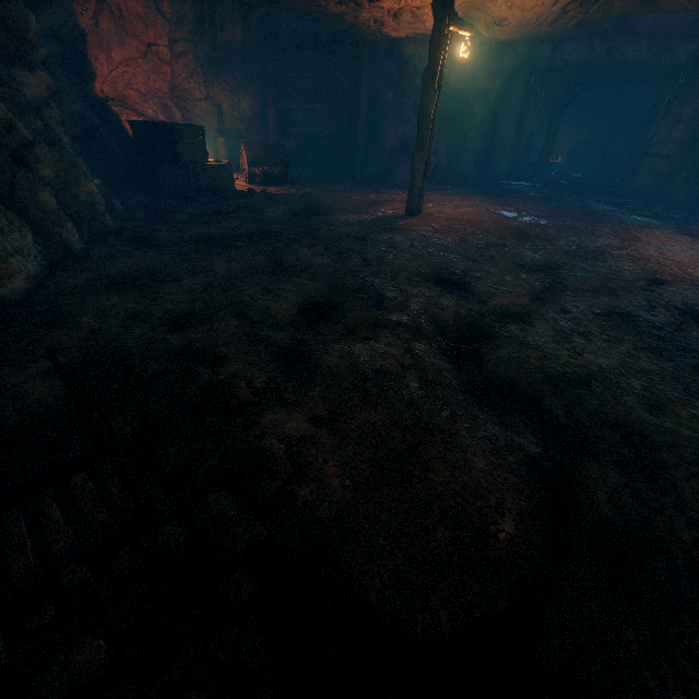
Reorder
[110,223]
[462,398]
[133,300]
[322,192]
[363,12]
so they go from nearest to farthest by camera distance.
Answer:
[462,398] → [133,300] → [110,223] → [363,12] → [322,192]

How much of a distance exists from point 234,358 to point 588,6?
12708 mm

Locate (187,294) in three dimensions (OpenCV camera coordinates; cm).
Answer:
(-223, -76, 480)

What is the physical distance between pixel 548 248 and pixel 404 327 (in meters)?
5.45

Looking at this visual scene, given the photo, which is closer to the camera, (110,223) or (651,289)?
(651,289)

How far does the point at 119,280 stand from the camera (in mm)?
4953

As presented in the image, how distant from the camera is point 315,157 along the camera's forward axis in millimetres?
15398

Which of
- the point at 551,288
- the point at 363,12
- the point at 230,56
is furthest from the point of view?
the point at 230,56

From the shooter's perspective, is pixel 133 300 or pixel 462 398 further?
pixel 133 300

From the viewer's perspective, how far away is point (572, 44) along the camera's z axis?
536 inches

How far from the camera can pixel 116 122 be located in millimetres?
10695

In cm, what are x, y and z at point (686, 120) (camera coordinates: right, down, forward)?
(1218, -827, 1263)

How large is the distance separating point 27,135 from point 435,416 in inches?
299

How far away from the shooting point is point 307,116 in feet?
44.6

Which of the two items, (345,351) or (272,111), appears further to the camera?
(272,111)

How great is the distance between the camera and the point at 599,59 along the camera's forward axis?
1363 cm

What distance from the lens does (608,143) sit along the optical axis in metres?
21.3

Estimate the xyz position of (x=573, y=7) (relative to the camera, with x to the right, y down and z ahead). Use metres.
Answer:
(5.76, -8.79, 8.97)

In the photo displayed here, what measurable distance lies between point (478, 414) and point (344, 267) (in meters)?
3.65

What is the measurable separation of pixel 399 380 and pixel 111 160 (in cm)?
1184

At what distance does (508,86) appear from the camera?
50.7 feet

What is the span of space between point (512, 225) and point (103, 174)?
1151cm

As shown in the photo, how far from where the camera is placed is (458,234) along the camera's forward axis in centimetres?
823
